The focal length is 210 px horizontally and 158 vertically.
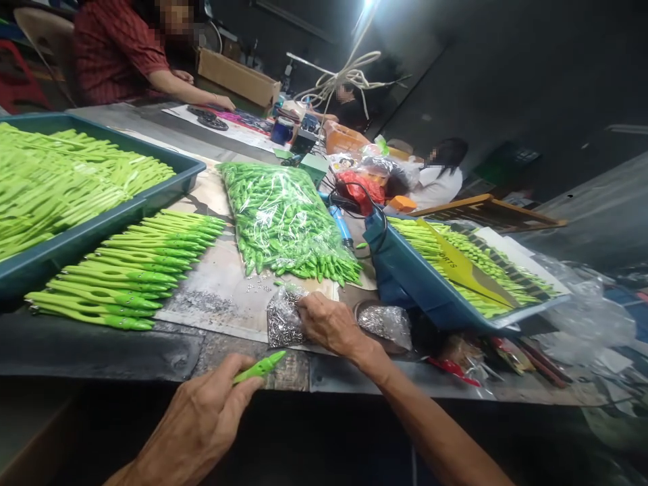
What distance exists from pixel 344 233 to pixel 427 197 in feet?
4.02

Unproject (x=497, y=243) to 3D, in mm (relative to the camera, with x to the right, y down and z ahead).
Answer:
(479, 2, 667)

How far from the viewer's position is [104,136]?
1.263 ft

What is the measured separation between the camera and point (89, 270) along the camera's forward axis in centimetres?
21.7

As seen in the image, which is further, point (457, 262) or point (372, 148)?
point (372, 148)

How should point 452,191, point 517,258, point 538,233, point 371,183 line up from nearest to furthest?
point 517,258 → point 371,183 → point 538,233 → point 452,191

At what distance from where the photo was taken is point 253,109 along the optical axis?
1.23 m

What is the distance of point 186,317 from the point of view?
0.26 m

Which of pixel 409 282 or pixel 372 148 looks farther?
pixel 372 148

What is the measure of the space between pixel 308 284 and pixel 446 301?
214 millimetres

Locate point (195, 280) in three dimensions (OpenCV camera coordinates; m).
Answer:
(-0.195, 0.076, 0.300)

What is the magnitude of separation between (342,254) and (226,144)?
2.353ft

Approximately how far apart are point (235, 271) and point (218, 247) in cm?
7.3

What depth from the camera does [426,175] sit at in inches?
59.11

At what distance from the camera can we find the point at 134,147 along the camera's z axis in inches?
15.86

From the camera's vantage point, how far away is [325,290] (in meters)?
0.41

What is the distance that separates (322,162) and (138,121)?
1.961ft

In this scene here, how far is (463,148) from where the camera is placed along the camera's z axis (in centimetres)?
143.1

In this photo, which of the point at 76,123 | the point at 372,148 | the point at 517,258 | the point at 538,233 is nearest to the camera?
the point at 76,123

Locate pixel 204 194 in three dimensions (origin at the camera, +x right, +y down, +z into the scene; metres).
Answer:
(-0.281, -0.150, 0.466)

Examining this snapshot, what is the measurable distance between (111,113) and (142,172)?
1.600ft

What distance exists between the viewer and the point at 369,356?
0.26 m

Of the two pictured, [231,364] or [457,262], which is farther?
[457,262]
